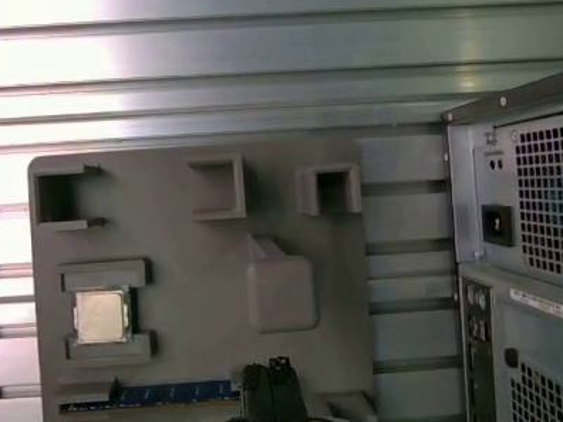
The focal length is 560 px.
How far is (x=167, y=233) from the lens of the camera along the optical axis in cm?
36.8

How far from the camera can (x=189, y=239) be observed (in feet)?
1.214

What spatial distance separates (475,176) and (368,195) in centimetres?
7.0

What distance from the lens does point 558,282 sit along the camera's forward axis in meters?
0.297

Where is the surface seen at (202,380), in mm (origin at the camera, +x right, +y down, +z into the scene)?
(-52, 110, 375)

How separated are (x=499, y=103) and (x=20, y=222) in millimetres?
305

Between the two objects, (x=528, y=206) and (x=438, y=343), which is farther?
(x=438, y=343)

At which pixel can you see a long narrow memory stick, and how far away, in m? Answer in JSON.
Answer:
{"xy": [151, 394], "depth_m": 0.359}

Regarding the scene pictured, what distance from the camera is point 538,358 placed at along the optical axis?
29.7 cm

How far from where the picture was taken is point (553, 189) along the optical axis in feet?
0.964

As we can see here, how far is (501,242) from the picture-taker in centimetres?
35.1

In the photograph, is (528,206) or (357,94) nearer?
(528,206)

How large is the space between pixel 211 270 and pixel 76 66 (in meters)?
0.165

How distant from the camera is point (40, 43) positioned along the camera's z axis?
1.185ft

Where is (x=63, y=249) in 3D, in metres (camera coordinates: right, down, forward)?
(-0.144, 0.025, 0.363)

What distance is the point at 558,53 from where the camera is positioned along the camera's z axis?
397 millimetres

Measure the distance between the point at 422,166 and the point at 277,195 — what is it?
102 millimetres

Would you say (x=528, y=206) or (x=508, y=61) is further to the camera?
(x=508, y=61)
